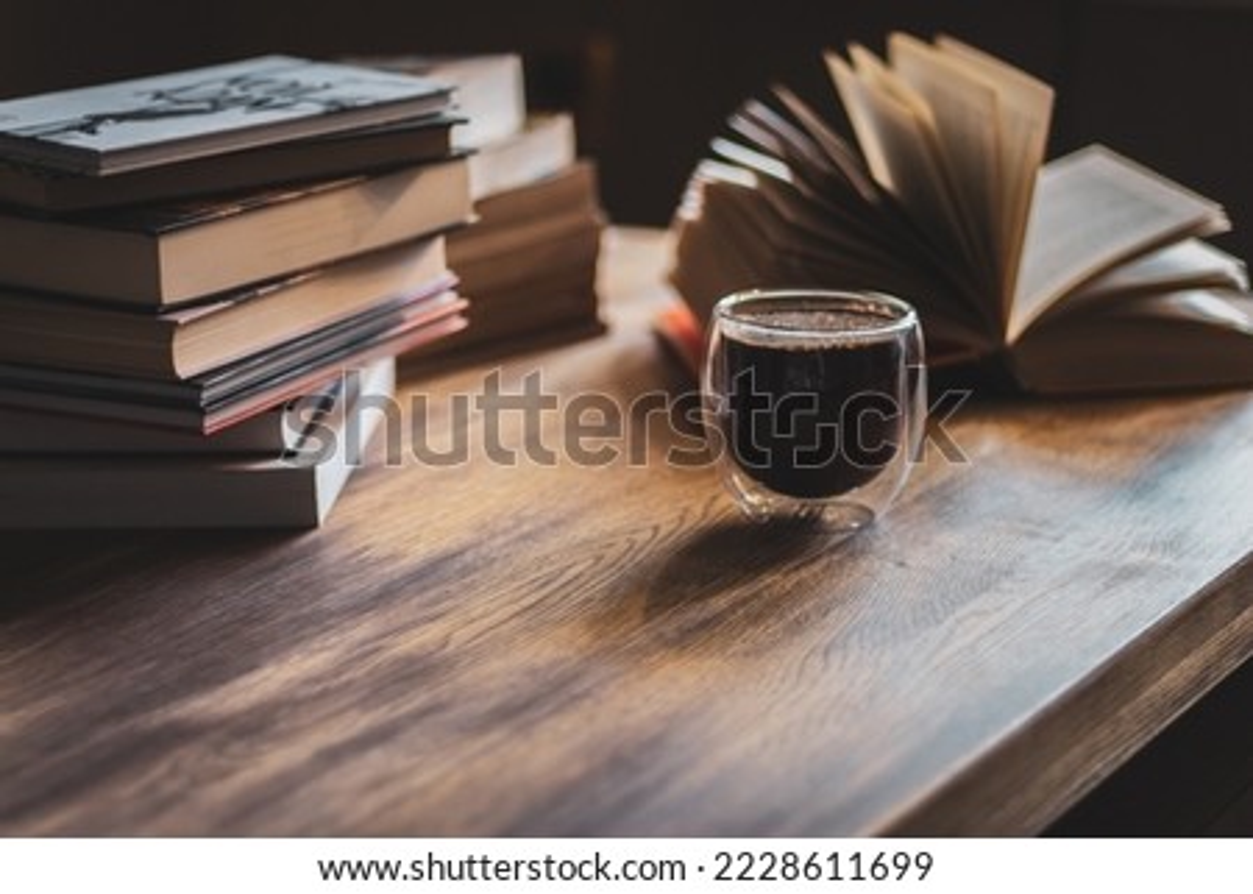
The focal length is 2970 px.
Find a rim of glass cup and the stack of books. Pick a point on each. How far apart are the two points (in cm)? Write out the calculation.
Rim of glass cup: at (859, 299), depth ≈ 119.9 cm
Stack of books: at (516, 213), depth ≈ 139.6 cm
Difference in the image plane ≈ 15.4 cm
Depth difference = 139.6 - 119.9 = 19.7 cm
Total distance = sqrt(difference in the image plane^2 + depth difference^2) = sqrt(15.4^2 + 19.7^2) = 25.0 cm
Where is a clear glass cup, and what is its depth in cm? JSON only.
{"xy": [814, 402], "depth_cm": 114.3}
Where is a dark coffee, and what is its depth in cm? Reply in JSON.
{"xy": [814, 410], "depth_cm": 114.5}
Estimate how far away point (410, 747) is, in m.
0.994
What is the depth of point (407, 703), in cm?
102.3
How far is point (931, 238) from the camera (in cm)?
132.4
